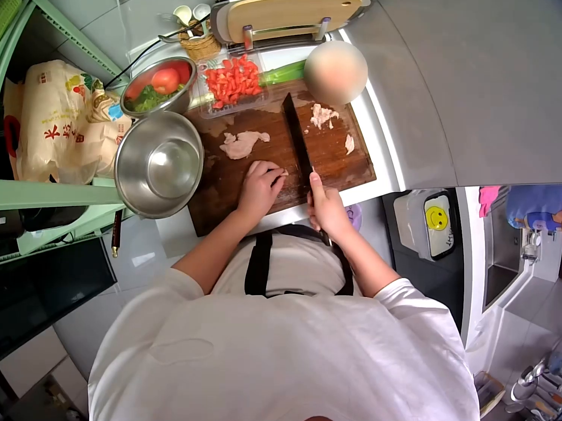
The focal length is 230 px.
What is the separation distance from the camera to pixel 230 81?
1.511 feet

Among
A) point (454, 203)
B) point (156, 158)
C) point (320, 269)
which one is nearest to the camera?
point (320, 269)

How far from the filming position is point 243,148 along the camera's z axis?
48.3 centimetres

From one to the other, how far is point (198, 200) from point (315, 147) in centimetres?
28.5

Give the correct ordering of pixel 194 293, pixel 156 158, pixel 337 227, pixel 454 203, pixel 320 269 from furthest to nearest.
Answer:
pixel 454 203
pixel 156 158
pixel 337 227
pixel 320 269
pixel 194 293

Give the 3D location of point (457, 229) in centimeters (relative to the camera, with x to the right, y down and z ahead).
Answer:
(64.4, 7.1, 66.4)

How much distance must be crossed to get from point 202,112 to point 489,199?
904mm

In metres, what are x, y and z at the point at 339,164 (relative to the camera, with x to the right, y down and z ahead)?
(0.135, -0.106, 0.515)

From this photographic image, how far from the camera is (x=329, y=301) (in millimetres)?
241

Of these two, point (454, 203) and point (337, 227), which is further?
point (454, 203)

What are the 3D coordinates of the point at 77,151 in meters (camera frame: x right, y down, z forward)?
(-0.431, -0.126, 0.336)

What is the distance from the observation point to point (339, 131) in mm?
510

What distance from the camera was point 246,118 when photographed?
487 millimetres

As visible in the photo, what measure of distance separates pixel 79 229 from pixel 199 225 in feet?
2.21

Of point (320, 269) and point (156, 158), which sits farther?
point (156, 158)

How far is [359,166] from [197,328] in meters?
0.47

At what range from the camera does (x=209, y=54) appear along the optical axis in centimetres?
46.9

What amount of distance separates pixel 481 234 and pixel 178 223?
932mm

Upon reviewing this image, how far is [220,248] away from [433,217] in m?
0.80

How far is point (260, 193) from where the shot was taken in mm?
438

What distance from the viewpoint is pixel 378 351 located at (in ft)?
0.58

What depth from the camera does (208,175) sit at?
0.49 m
